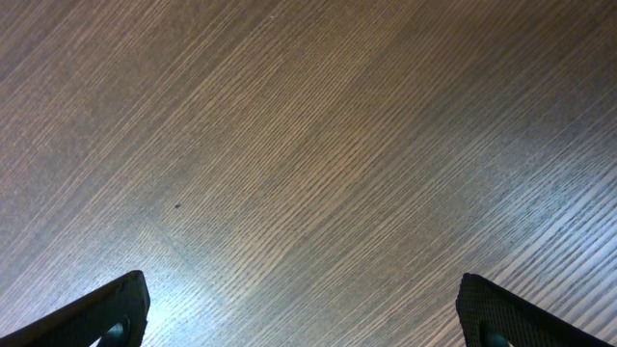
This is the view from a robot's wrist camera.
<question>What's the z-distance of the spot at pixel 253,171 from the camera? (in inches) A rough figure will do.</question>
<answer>9in</answer>
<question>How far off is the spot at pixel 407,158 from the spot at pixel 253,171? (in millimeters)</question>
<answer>116mm</answer>
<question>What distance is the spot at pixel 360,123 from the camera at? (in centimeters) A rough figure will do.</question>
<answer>23cm</answer>
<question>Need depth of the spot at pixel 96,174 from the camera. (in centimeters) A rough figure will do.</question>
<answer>25cm</answer>
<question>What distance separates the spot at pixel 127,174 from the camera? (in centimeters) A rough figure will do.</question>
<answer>25cm</answer>
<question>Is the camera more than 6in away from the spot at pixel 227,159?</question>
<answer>yes</answer>
